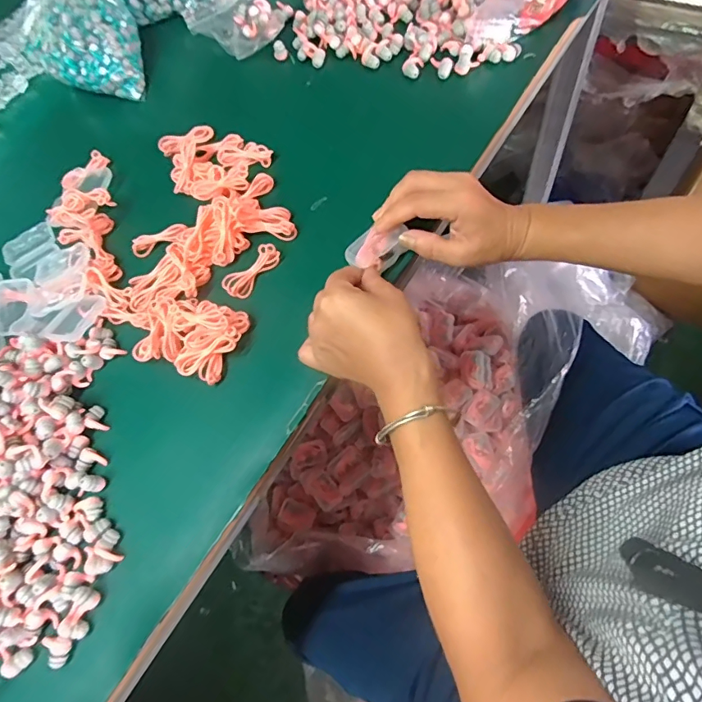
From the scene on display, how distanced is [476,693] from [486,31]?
0.573m

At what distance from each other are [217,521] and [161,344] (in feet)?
0.526

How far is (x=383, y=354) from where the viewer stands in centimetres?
32.1

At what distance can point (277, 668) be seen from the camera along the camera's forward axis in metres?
0.950

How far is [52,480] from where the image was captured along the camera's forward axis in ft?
1.250

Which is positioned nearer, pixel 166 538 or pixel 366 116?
pixel 166 538

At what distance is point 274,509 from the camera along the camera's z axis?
0.735 meters

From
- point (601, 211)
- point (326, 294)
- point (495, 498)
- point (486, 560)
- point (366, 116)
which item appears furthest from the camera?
point (495, 498)

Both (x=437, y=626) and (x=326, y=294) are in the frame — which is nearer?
(x=437, y=626)

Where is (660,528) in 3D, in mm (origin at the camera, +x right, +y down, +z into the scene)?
(200, 115, 301)

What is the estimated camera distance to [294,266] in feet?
1.444

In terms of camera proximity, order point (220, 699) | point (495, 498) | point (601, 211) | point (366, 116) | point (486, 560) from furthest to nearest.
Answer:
point (220, 699) > point (495, 498) > point (366, 116) > point (601, 211) > point (486, 560)

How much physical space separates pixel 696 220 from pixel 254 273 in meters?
0.357

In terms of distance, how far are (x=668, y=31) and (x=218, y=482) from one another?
0.769 m

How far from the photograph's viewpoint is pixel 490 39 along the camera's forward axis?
48.8 cm

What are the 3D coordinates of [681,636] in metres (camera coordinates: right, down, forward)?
(0.154, 0.133, 0.218)

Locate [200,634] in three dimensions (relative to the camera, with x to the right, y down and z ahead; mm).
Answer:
(-310, 584, 962)

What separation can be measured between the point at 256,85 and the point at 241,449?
0.425 m

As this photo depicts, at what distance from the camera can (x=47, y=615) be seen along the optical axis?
13.53 inches

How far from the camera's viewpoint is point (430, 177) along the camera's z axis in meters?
0.381

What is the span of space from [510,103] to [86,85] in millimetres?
497

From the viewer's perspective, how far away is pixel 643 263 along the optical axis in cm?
37.3
